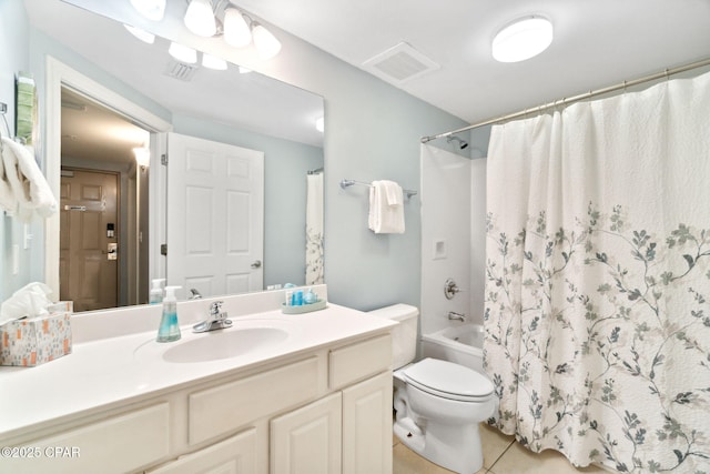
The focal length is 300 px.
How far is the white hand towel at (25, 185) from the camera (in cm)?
70.2
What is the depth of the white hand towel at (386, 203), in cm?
183.7
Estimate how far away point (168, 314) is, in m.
1.027
